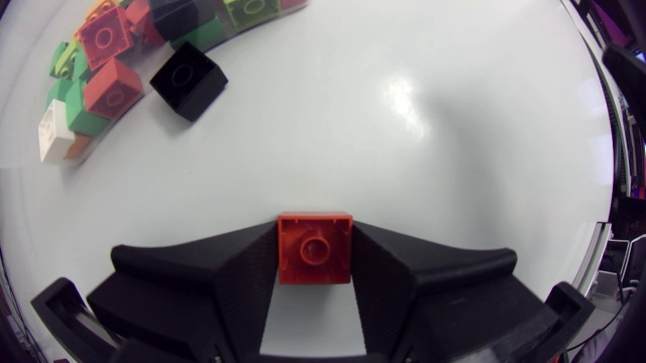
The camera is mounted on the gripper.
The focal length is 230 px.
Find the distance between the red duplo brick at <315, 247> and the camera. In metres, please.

0.096 metres

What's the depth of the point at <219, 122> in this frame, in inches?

4.6 inches

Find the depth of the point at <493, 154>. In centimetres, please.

12.4 centimetres

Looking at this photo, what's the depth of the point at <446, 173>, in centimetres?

12.1 centimetres

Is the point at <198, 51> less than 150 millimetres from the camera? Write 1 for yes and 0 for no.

1

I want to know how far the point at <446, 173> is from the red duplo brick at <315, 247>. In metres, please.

0.088 metres

